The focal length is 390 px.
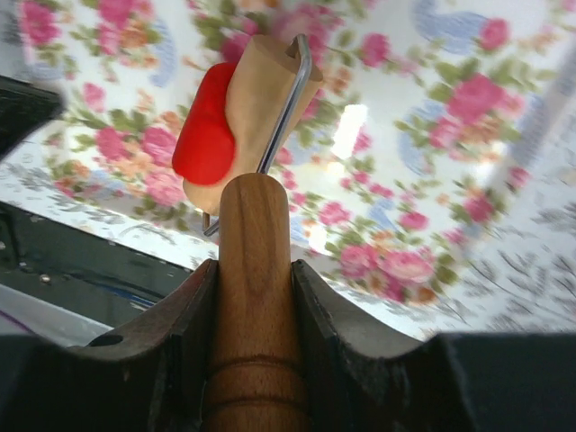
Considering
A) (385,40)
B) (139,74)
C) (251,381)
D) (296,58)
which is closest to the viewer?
(251,381)

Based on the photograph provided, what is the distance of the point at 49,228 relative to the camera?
0.337m

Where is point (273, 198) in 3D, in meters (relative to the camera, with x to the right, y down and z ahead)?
(-0.006, -0.006, 0.145)

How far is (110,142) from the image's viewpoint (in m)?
0.270

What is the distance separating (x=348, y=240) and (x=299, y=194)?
4.8 centimetres

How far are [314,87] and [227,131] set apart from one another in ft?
0.153

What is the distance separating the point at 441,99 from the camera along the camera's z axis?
0.210 metres

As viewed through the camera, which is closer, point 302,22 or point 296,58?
point 296,58

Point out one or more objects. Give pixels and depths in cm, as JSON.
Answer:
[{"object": "roller", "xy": [255, 298], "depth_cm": 11.6}, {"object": "dough", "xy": [204, 135], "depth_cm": 19.1}]

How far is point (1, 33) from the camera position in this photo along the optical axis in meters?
0.244

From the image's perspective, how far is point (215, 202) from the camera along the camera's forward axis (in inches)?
8.49

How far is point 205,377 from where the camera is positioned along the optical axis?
0.109 metres

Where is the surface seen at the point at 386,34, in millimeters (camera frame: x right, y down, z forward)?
(49, -91, 199)

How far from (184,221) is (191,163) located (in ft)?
0.332

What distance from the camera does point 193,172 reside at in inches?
8.01

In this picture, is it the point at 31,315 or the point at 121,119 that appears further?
the point at 31,315

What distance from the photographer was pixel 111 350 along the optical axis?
6.1 cm

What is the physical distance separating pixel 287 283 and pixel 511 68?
160mm
